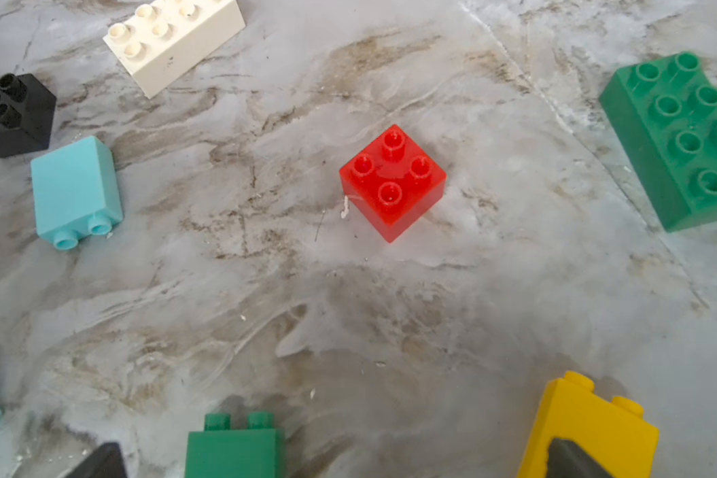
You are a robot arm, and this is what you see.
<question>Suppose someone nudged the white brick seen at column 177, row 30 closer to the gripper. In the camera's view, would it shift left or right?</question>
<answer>Right.</answer>
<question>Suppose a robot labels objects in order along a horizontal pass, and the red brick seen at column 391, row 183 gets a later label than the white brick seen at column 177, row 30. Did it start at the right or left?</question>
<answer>Left.</answer>
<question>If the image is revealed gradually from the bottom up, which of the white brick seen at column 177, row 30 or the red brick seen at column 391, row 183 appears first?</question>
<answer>The red brick.</answer>
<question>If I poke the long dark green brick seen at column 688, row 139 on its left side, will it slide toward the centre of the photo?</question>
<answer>No.</answer>
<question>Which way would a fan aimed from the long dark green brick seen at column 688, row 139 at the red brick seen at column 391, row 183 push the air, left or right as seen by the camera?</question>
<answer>Left.</answer>
